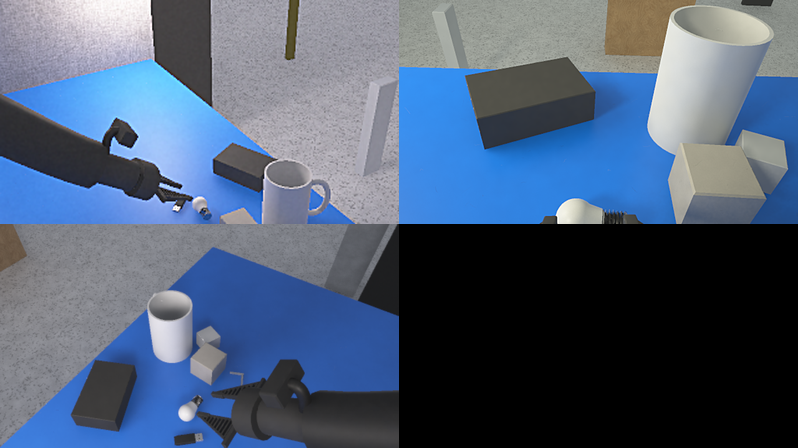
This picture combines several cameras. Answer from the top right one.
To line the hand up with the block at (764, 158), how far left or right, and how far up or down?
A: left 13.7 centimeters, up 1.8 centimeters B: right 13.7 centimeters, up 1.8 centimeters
B
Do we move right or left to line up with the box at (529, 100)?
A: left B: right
A
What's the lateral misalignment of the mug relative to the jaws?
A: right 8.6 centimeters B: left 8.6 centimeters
A
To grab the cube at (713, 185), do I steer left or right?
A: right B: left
A
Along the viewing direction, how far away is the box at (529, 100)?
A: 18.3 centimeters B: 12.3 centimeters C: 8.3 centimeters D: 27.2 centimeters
D
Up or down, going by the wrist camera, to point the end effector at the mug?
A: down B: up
B
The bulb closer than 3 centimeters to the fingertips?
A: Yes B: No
B
